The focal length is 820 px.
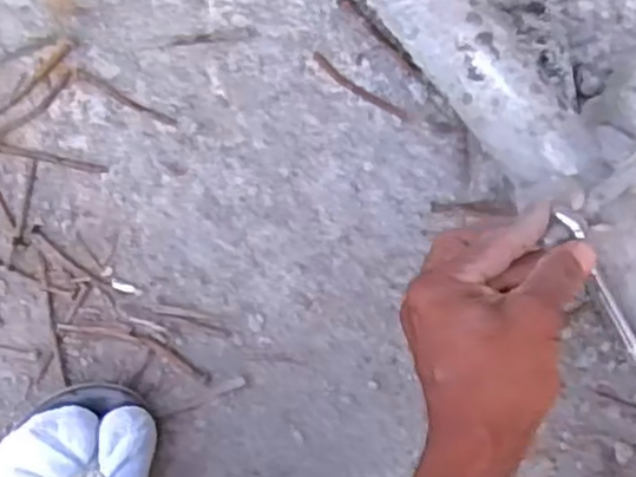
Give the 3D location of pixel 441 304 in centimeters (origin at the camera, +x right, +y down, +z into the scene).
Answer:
(5.7, 3.1, 39.8)

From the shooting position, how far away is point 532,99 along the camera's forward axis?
1.492ft

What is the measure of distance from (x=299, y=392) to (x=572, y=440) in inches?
7.27

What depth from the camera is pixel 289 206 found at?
0.55m

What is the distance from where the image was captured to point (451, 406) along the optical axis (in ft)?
1.24

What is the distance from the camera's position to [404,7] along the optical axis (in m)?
0.45

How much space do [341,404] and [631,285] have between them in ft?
0.63

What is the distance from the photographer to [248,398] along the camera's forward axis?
0.54 m

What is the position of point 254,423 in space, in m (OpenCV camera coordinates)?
(-0.043, 0.123, 0.547)

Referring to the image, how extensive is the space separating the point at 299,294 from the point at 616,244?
19.3 centimetres

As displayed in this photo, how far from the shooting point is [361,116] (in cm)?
55.4

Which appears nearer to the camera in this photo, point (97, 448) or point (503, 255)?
point (503, 255)

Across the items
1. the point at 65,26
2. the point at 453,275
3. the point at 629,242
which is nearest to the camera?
the point at 453,275

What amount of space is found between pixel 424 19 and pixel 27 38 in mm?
260

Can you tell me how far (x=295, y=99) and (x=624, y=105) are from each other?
19.6cm

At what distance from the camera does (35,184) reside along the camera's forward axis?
1.747ft

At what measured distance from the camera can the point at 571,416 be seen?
57.3cm

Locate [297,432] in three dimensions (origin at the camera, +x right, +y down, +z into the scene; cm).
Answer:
(-1.4, 12.9, 54.8)

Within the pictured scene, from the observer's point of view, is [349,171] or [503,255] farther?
[349,171]

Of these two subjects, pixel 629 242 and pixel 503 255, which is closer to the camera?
pixel 503 255

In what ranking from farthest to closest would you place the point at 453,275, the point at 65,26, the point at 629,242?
the point at 65,26, the point at 629,242, the point at 453,275

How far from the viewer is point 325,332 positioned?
1.809ft

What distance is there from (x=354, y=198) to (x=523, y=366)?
0.667 feet
